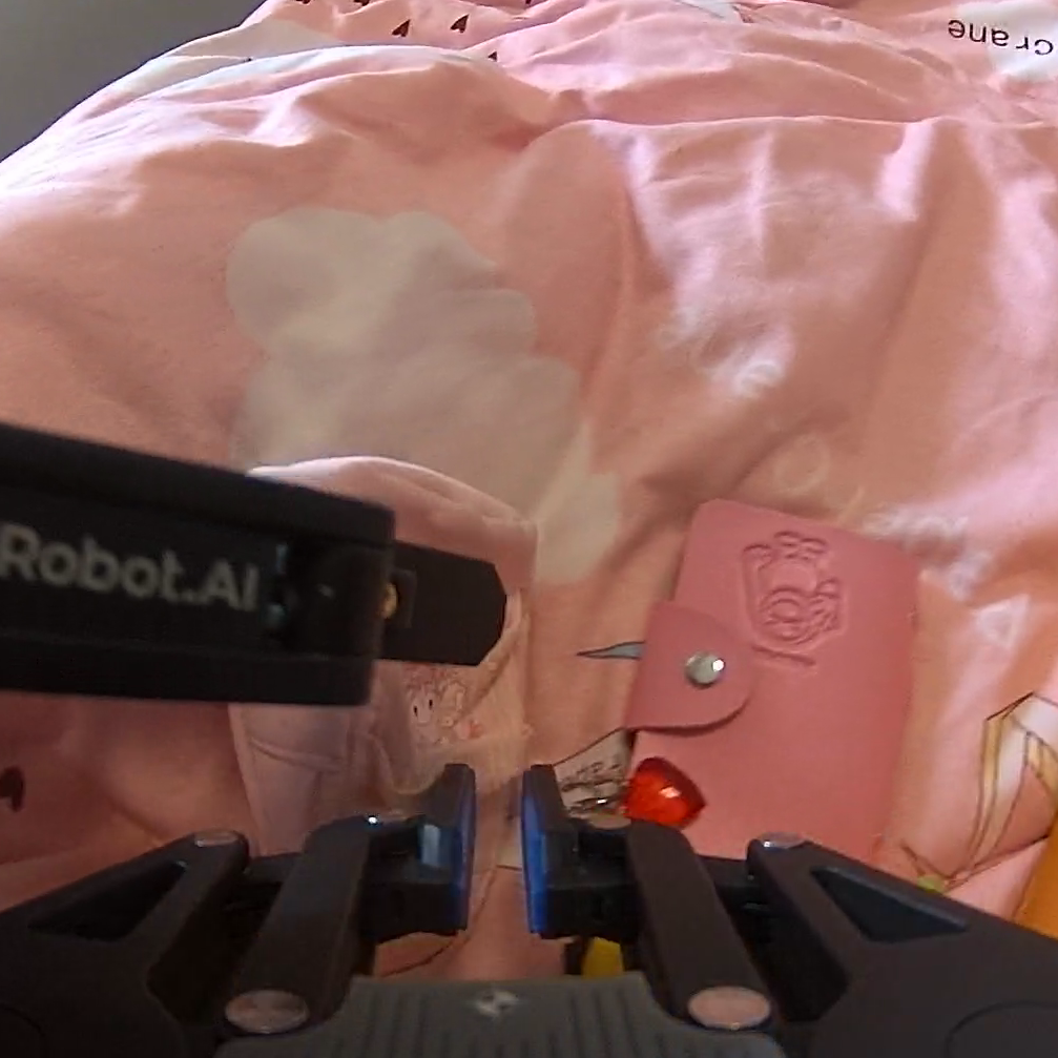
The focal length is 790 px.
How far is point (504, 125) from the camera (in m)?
0.296
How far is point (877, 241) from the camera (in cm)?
25.0
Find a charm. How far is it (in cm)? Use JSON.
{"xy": [660, 794], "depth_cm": 19.8}
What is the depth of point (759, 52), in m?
0.310
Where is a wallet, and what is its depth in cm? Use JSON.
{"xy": [803, 699], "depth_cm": 20.6}
